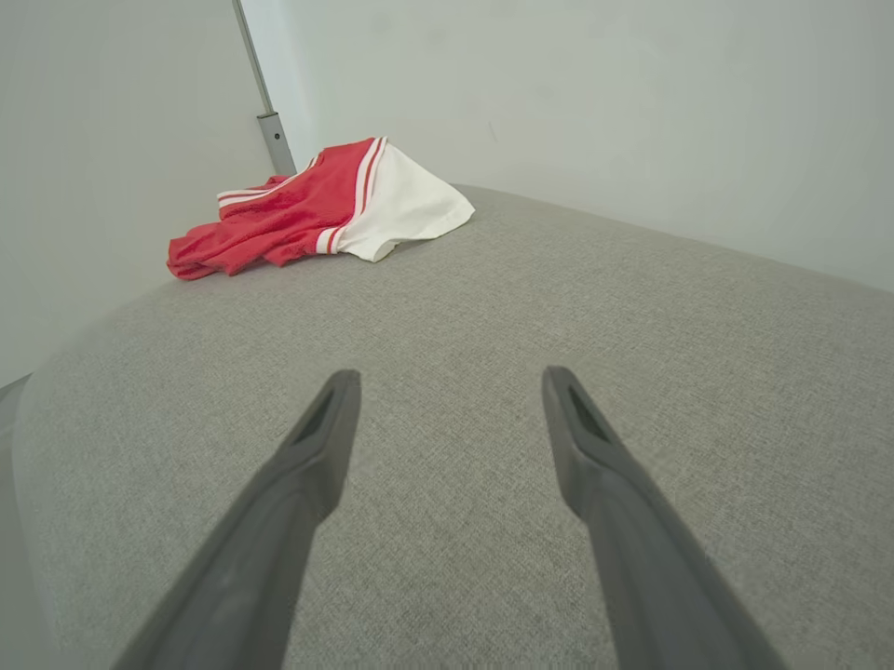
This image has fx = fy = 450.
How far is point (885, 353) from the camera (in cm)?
22.6
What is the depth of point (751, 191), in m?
0.461
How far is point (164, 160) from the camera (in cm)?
85.1
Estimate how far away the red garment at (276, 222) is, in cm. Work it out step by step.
Real size ~ 20.2 cm
Endpoints: (168, 268), (372, 182)
Size in the image = sqrt((372 - 168)**2 + (268 - 182)**2) = 221 px
Depth = focal length * real size / size in the image = 450 * 20.2 / 221 = 41.1 cm
